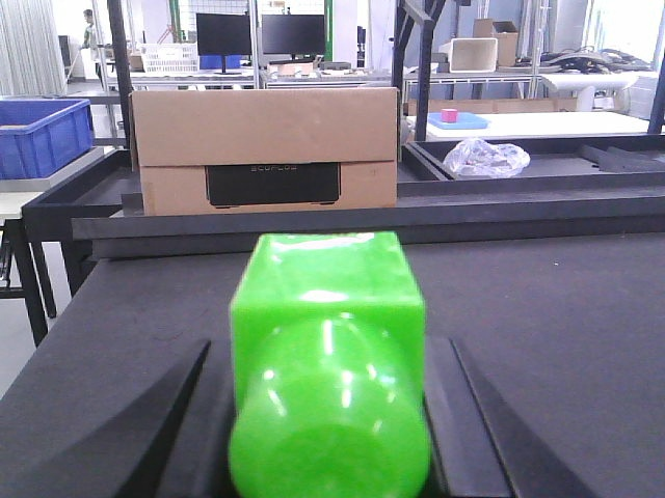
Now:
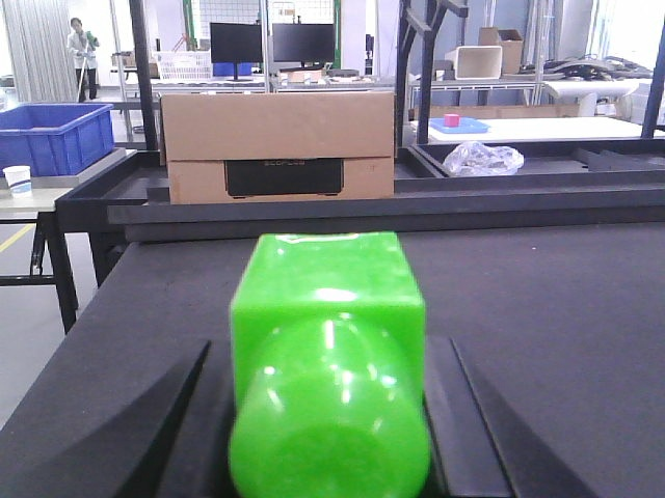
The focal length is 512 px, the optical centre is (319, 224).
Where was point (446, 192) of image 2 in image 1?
[451, 197]
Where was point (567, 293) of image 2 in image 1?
[599, 319]
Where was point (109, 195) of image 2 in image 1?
[82, 200]
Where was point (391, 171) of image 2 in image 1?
[393, 177]
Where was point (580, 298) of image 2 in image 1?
[614, 325]
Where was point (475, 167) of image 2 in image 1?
[476, 166]
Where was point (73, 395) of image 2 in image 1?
[14, 466]
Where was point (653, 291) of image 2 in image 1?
out of view
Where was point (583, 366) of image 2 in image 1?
[631, 418]
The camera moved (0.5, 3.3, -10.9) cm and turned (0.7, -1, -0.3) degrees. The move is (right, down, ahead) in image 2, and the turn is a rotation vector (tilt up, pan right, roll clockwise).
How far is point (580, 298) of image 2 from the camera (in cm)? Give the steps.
In image 1: (614, 325)
Lens distortion: small
Without the rotation = (614, 325) rotated by (-0.7, 1, 0.3) degrees = (626, 334)
Shift in x = 626 - 580 = 46 px
Pixels from centre = 626 - 319 = 307 px
Depth = (focal length · move right - pixels from centre · move ahead) / shift = (512 · 0.5 - 307 · (-10.9)) / 46 = (256 - (-3346.3)) / 46 = 3602.3 / 46 = 78.3 cm
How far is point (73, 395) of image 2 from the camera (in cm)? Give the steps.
In image 1: (14, 466)
Lens distortion: small
Without the rotation = (14, 466) rotated by (-0.7, 1, 0.3) degrees = (23, 470)
Shift in y = 470 - 395 = 75 px
Pixels from centre = 470 - 224 = 246 px
Depth = (focal length · move down - pixels from centre · move ahead) / shift = (512 · 3.3 - 246 · (-10.9)) / 75 = (1689.6 - (-2681.4)) / 75 = 4371 / 75 = 58.3 cm
